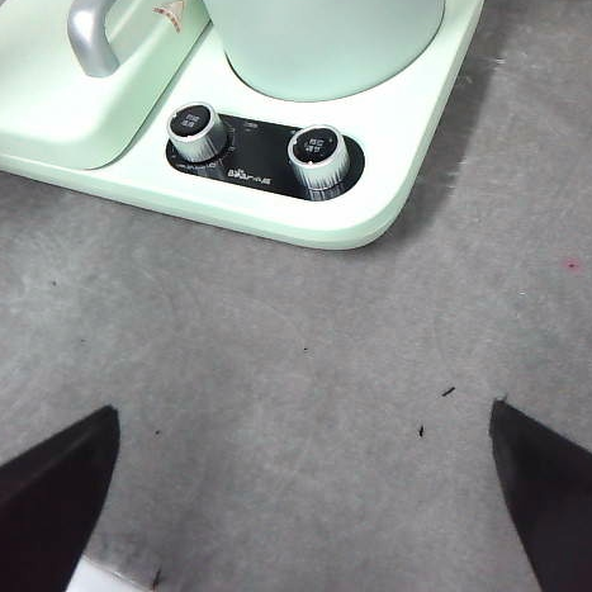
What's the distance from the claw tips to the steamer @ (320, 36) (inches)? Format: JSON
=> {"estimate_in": 10.5}
